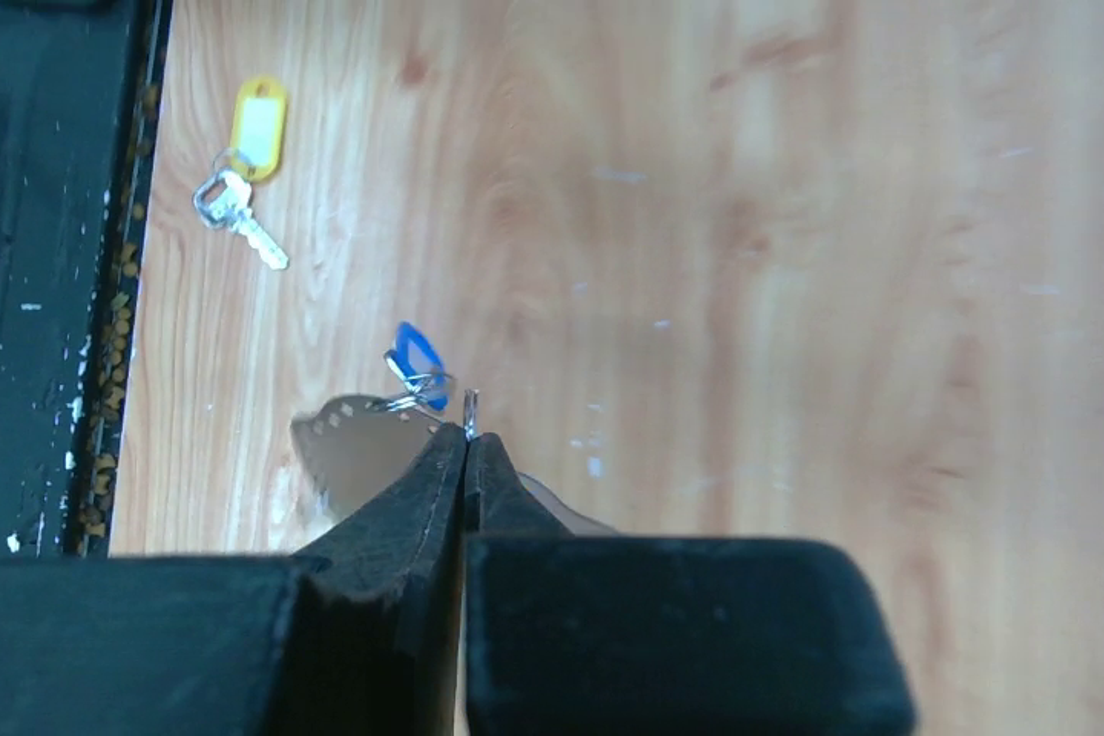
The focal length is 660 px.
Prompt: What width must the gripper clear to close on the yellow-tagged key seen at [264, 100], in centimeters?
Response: 2 cm

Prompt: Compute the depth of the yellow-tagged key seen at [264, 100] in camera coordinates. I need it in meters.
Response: 0.30 m

